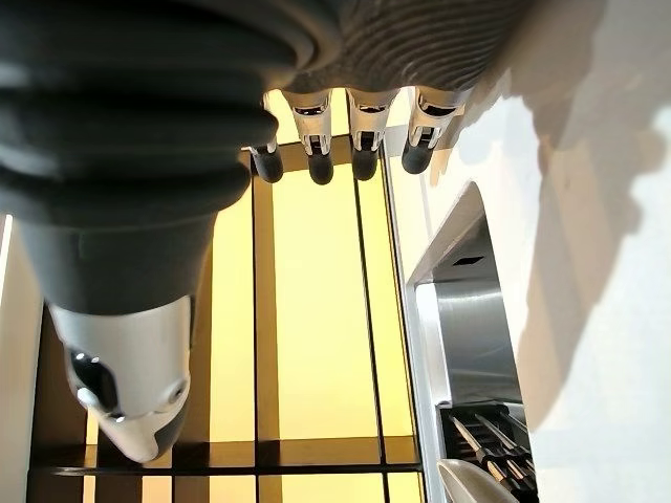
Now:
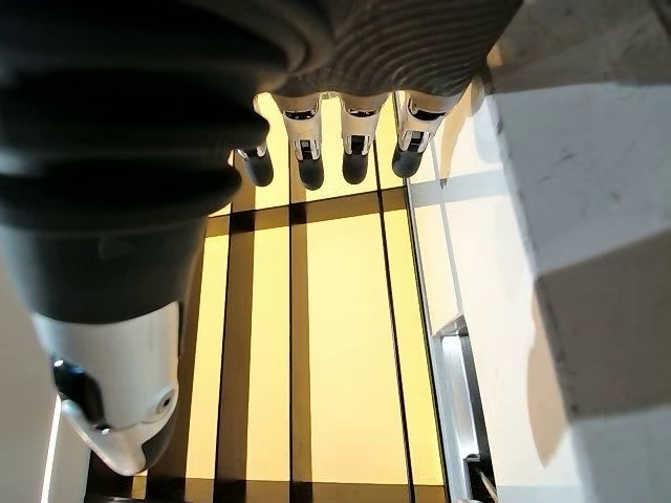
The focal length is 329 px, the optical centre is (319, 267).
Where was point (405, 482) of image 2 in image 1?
[374, 434]
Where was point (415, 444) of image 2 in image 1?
[385, 397]
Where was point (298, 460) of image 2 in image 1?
[264, 419]
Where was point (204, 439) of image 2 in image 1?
hidden
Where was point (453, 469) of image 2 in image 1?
[424, 417]
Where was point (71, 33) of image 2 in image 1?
on the gripper
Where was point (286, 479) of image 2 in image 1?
[252, 439]
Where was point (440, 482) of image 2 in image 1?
[410, 432]
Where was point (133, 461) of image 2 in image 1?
on the gripper
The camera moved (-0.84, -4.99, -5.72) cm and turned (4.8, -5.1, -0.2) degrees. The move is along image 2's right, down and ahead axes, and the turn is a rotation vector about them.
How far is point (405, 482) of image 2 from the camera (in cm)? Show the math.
Match in image 1: (374, 434)
Lens distortion: small
Without the rotation = (374, 434) rotated by (-4.8, 5.1, 0.2) degrees = (407, 474)
Disparity in y = 474 - 482 = -8 px, too small to triangulate
Depth ≈ 68.9 cm
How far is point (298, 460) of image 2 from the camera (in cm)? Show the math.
Match in image 1: (264, 419)
Lens distortion: small
Without the rotation = (264, 419) rotated by (-4.8, 5.1, 0.2) degrees = (291, 452)
Disparity in y = 452 - 460 = -8 px, too small to triangulate
Depth ≈ 75.6 cm
